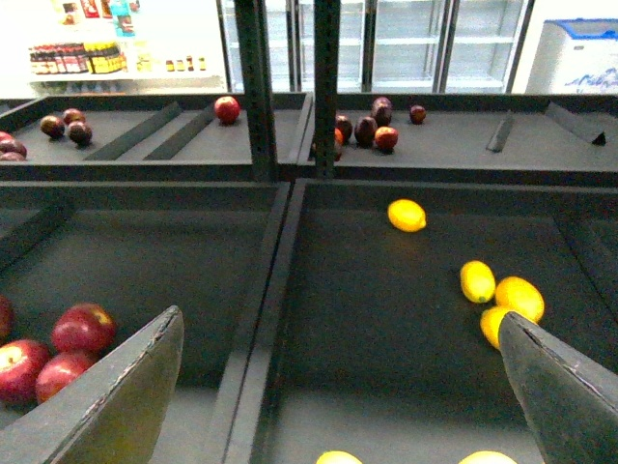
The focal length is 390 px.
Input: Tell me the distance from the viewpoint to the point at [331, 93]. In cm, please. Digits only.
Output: 82.6
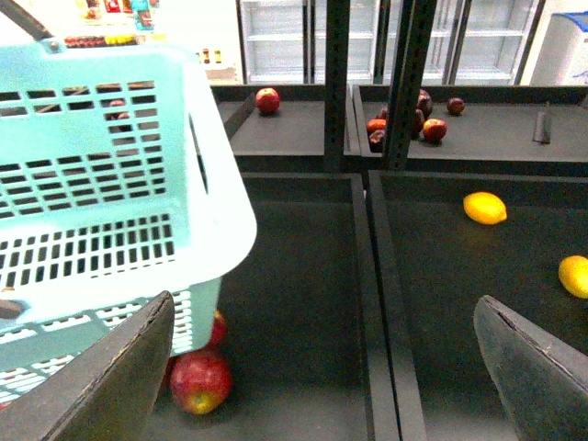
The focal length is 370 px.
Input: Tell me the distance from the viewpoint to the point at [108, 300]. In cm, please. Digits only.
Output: 18.4
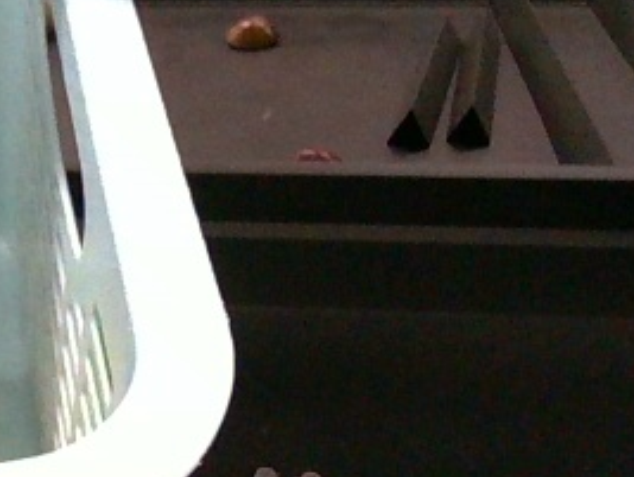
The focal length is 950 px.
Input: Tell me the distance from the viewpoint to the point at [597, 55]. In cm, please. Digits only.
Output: 133.1
